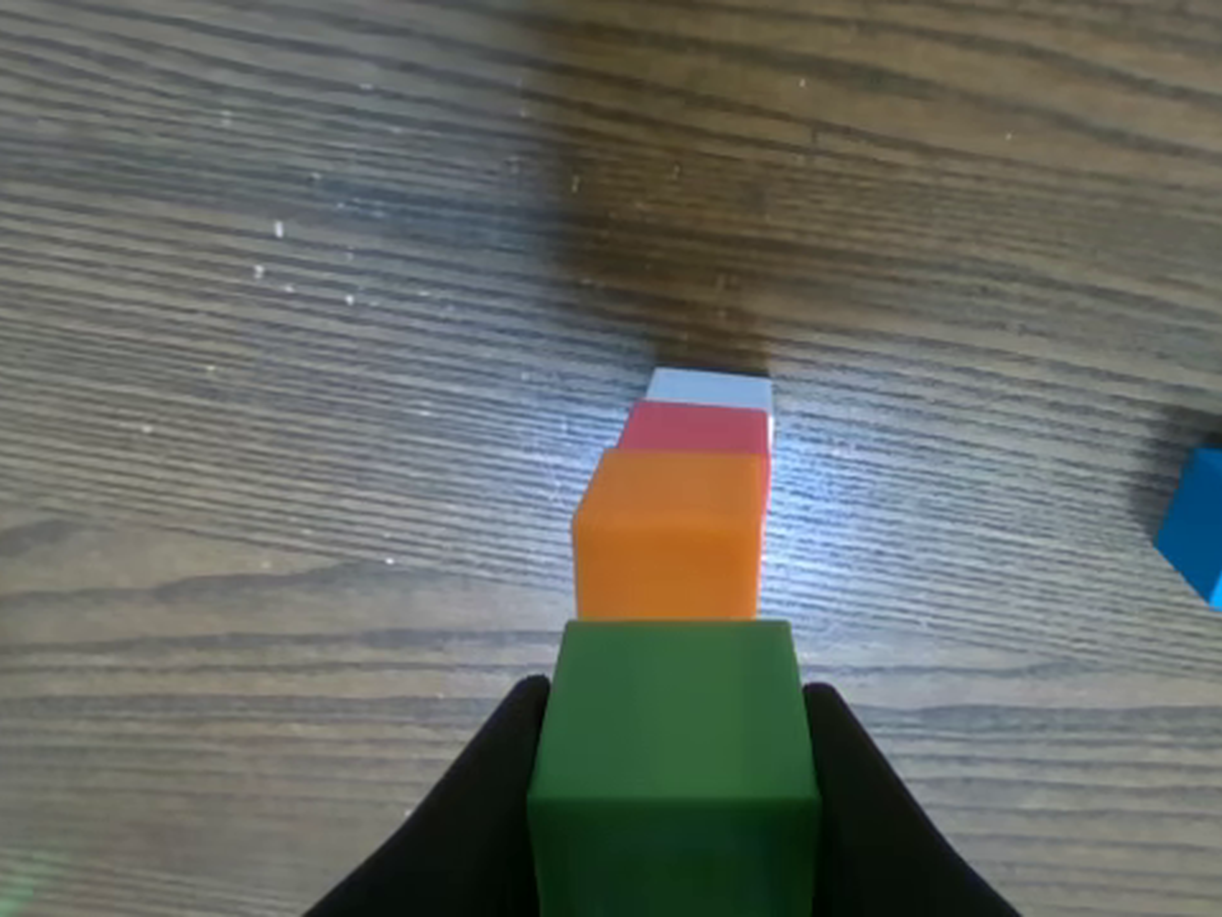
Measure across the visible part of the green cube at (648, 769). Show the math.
Actual size ~ 2.7 cm
Opposite edges: (535, 769), (813, 769)
Apparent size = 813 - 535 = 278 px
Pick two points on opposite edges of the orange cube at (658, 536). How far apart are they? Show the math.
Actual size ~ 2.7 cm
Opposite edges: (573, 533), (761, 540)
Apparent size = sqrt((761 - 573)**2 + (540 - 533)**2) = 188 px
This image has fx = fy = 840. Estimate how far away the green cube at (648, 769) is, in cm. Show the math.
Distance = focal length * actual size / apparent size = 840 * 2.7 / 278 = 8.2 cm
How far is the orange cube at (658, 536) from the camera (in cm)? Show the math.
Distance = focal length * actual size / apparent size = 840 * 2.7 / 188 = 12.1 cm
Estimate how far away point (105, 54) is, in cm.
16.8
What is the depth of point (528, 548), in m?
0.205
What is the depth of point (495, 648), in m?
0.217
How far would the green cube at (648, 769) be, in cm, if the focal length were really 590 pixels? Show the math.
Distance = focal length * actual size / apparent size = 590 * 2.7 / 278 = 5.7 cm
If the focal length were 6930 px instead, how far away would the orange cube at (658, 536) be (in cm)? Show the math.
Distance = focal length * actual size / apparent size = 6930 * 2.7 / 188 = 99.5 cm
